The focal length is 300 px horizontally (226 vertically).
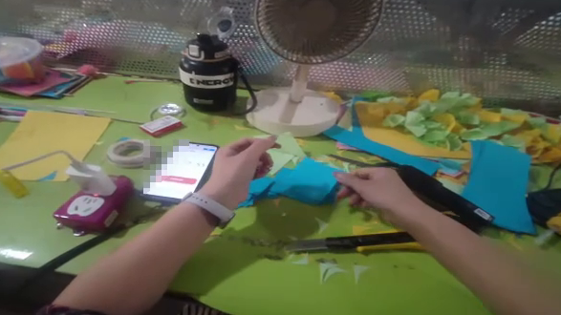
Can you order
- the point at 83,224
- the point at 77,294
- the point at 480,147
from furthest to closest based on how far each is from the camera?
the point at 480,147, the point at 83,224, the point at 77,294

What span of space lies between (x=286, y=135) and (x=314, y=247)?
0.815ft

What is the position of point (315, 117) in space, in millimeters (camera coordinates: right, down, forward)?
(66, -102, 598)

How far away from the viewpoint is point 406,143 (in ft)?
1.904

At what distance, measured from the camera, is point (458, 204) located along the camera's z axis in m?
0.418

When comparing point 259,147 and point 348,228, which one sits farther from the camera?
point 348,228

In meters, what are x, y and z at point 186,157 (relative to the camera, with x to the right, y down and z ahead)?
(-0.158, 0.000, 0.485)

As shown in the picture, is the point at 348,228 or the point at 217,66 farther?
the point at 217,66

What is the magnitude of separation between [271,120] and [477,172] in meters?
0.359

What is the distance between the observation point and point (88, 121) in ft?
1.798

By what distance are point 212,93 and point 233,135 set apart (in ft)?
0.440

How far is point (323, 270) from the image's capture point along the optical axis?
0.341 metres

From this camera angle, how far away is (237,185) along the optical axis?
33.2 cm

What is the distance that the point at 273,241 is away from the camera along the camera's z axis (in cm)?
36.8

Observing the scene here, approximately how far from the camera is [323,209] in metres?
0.426

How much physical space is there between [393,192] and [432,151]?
269mm

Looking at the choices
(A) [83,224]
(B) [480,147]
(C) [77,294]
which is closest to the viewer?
(C) [77,294]

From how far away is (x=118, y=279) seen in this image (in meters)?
0.249

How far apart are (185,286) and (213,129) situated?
0.378 m

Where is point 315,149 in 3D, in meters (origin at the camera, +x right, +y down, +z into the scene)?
(0.062, -0.018, 0.546)

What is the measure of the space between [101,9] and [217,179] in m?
1.285

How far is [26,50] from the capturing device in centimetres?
61.2
